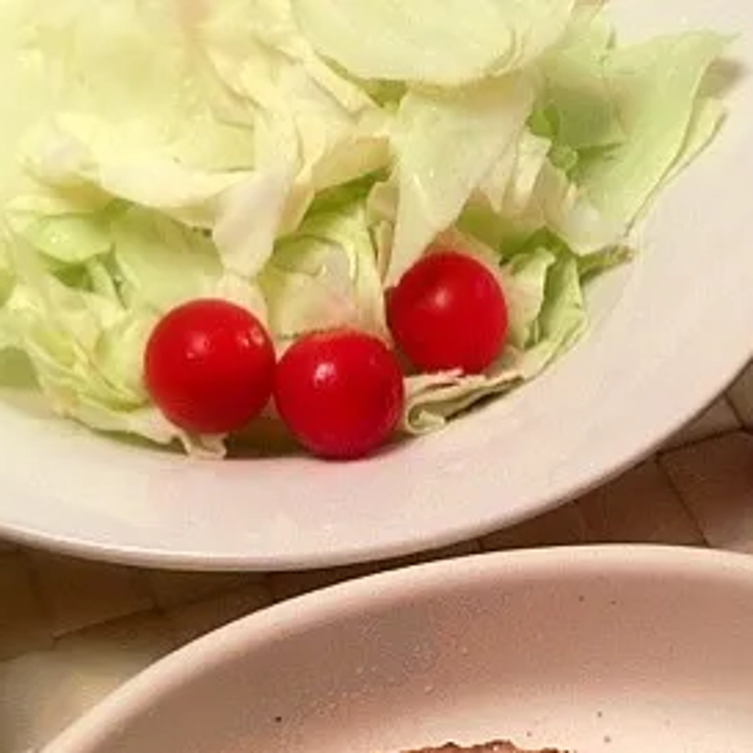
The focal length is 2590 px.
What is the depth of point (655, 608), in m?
0.449
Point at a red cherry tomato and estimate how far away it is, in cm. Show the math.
Location: (211, 365)
Opposite edges: (191, 302), (227, 431)
Span in the image = √((227 − 191)² + (431 − 302)²) = 134 px
Actual span ≈ 2.4 cm
Depth = focal length × actual span ÷ span in the image = 2590 × 2.4 ÷ 134 = 46.4 cm
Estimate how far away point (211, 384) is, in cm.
46.8
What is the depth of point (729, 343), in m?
0.460
